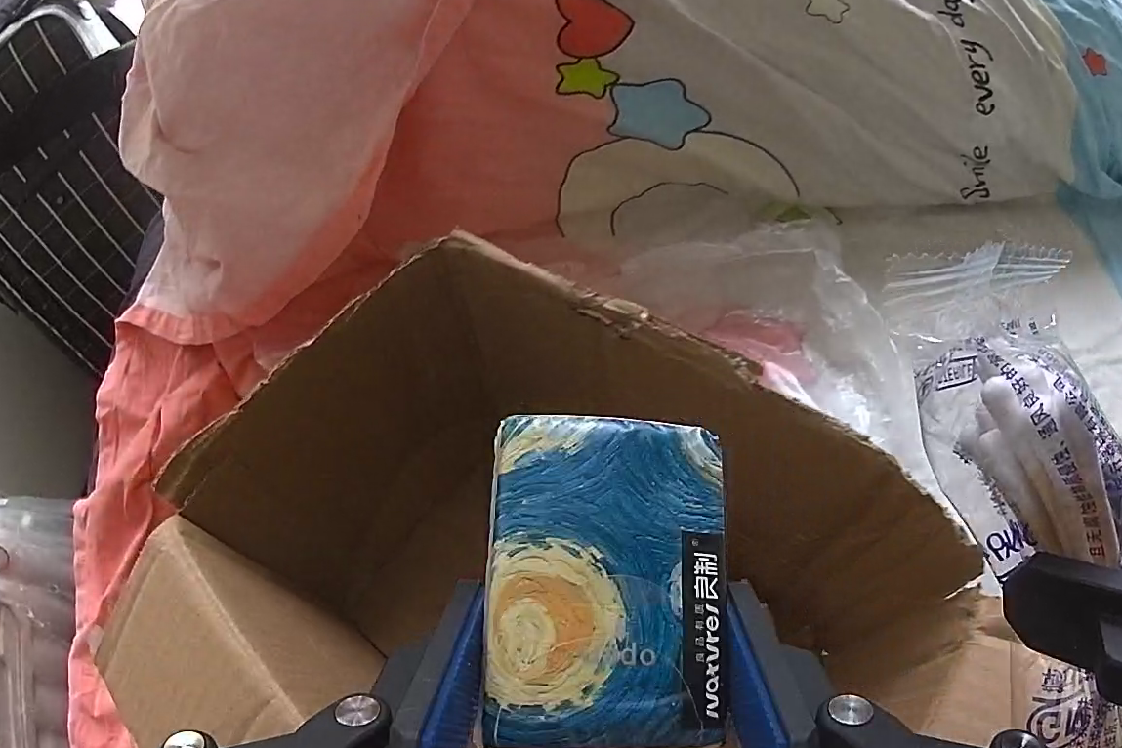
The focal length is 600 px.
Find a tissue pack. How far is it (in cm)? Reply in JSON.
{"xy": [604, 651], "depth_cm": 9.8}
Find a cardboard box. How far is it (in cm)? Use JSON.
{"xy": [333, 510], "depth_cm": 27.1}
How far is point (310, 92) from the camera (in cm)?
24.7
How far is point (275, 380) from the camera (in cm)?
20.2
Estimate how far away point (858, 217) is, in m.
0.428
